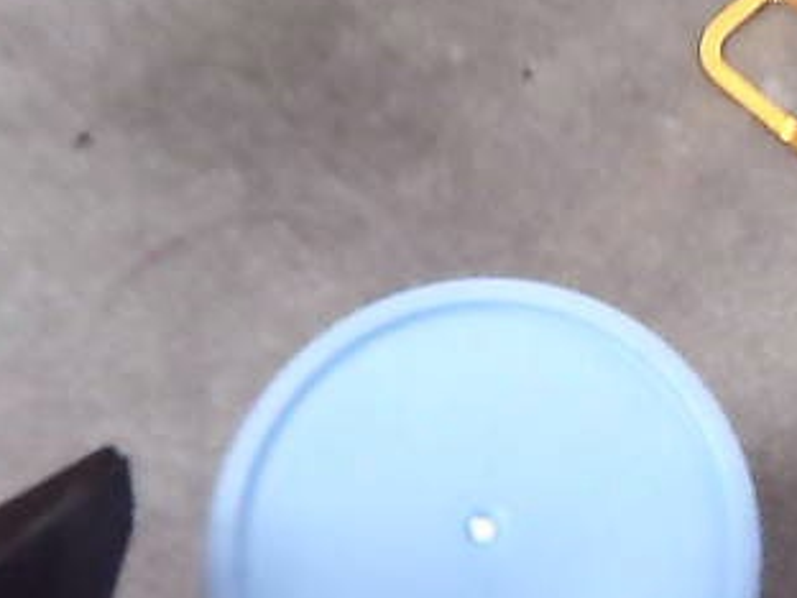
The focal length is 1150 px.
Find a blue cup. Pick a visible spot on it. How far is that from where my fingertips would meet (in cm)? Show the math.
Where the fingertips would meet: at (527, 482), depth ~ 12.3 cm
Blue cup: at (484, 566), depth ~ 11.6 cm
Ahead = object depth - fingertip depth = 11.6 - 12.3 = -0.7 cm
Right of the fingertips ~ -0.4 cm
Down from the fingertips ~ 0.6 cm
Total distance = sqrt(ahead**2 + right**2 + down**2) = sqrt((-0.7)**2 + (-0.4)**2 + 0.6**2) = 1.0 cm
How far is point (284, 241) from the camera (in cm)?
29.8
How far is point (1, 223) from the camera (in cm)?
30.4
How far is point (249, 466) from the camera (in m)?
0.120
